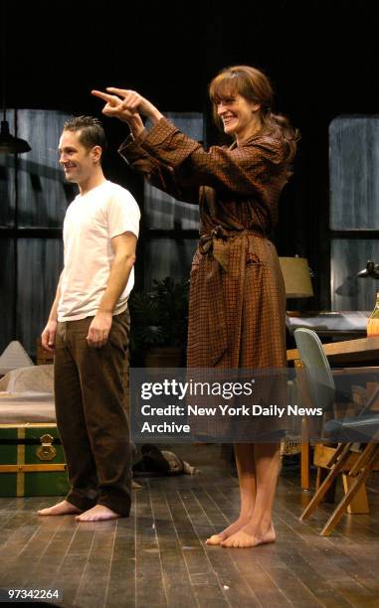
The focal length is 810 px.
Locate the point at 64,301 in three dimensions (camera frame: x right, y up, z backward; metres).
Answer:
(-0.46, 0.01, -3.00)

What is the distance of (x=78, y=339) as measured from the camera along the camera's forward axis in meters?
2.93

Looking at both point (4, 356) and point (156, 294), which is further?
point (156, 294)

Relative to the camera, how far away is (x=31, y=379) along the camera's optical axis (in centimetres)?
489

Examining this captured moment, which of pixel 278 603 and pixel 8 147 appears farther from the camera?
pixel 8 147

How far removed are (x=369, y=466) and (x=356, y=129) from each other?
283 inches

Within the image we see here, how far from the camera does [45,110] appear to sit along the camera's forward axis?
30.2 ft

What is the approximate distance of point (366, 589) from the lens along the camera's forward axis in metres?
1.96

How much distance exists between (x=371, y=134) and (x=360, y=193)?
710 millimetres

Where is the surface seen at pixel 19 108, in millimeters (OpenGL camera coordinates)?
(-1914, 2199, -9133)

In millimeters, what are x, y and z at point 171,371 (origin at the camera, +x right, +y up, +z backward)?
(-187, -702, -8484)

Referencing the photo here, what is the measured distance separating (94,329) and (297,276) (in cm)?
387

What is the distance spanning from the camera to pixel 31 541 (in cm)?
255

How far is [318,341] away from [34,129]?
22.6 ft

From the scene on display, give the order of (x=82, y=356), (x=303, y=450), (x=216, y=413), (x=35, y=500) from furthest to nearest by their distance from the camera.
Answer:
(x=303, y=450) → (x=35, y=500) → (x=82, y=356) → (x=216, y=413)

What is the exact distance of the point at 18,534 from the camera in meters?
2.71

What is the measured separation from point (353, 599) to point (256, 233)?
105 cm

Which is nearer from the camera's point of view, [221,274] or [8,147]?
[221,274]

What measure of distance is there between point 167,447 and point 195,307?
4339mm

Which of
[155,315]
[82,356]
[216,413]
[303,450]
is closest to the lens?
[216,413]

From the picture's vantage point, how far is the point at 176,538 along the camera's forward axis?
264cm

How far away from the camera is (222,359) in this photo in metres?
2.32

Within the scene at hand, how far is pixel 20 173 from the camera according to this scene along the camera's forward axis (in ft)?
29.9
